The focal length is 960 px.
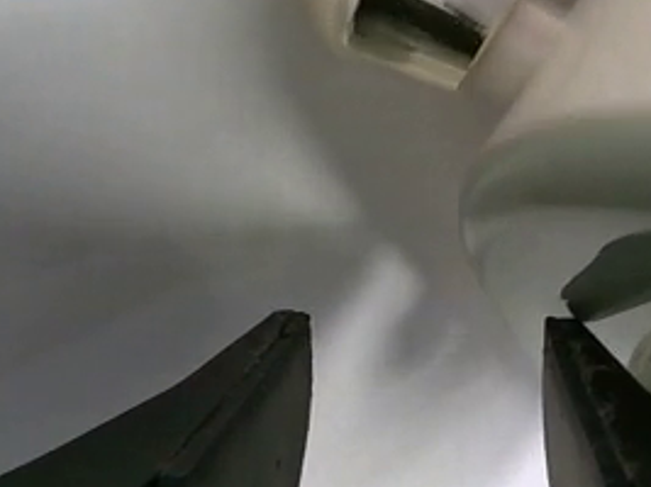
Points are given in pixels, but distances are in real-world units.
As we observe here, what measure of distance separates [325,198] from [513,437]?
15.4cm

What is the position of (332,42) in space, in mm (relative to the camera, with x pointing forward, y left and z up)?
(141, -1, 29)

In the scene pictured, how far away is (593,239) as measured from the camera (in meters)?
0.11

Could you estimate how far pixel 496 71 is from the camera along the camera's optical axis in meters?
0.13

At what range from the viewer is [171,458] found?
0.303ft

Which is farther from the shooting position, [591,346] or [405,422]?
[405,422]

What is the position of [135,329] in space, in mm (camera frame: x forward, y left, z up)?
(137, 26, -12)

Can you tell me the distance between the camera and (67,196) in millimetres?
118

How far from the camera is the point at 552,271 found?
0.13m

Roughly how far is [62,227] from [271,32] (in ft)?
0.12

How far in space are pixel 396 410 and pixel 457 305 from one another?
0.089 ft

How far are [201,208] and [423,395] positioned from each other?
10.2 centimetres

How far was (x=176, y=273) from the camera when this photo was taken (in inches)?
5.45

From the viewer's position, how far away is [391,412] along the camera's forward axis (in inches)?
8.34

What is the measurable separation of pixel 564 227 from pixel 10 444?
0.247ft

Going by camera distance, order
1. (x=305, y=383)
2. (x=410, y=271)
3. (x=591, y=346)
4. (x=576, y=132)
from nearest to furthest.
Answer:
(x=576, y=132) → (x=591, y=346) → (x=305, y=383) → (x=410, y=271)

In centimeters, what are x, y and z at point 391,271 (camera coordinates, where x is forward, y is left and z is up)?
(18.5, -1.3, -0.5)

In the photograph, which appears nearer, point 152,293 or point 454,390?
point 152,293

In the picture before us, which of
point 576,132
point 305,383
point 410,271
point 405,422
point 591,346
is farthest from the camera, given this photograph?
point 405,422

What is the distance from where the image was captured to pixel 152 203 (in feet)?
0.42

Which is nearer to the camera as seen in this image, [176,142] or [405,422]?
[176,142]

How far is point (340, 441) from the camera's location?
0.20 m
